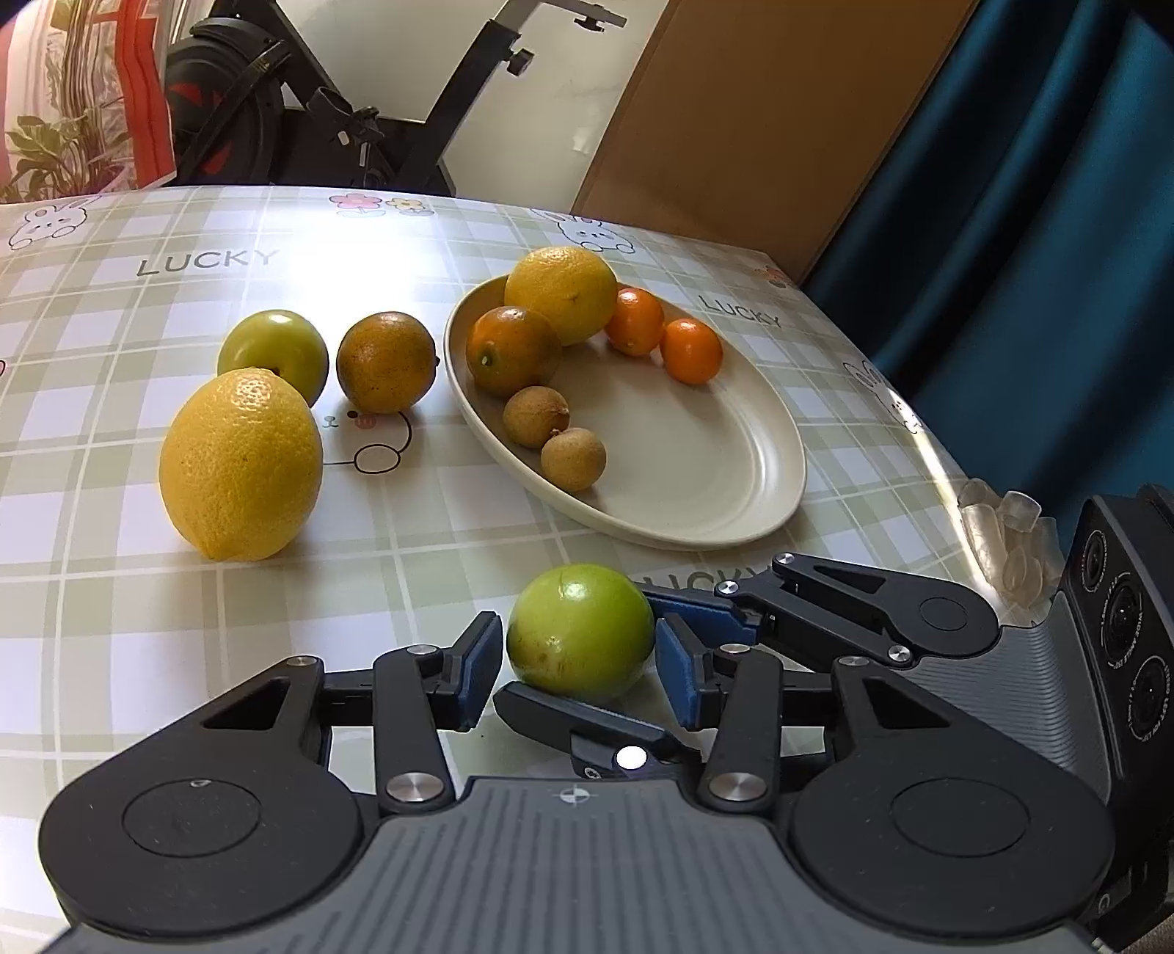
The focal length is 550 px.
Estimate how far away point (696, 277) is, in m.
0.45
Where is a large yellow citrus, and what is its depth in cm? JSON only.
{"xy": [560, 293], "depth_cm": 24.9}
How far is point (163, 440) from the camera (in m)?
0.17
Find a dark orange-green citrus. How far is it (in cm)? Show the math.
Position in the image: (513, 349)
Endpoints: (467, 366), (554, 333)
Span in pixels = √((554 - 467)² + (366 - 333)²) = 93 px
True span ≈ 4.0 cm
Depth = focal length · true span / span in pixels = 550 · 4.0 / 93 = 23.7 cm
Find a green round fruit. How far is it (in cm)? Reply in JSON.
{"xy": [579, 640], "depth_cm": 13.8}
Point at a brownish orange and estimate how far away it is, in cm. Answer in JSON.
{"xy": [385, 359], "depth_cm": 19.7}
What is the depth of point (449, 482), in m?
0.21
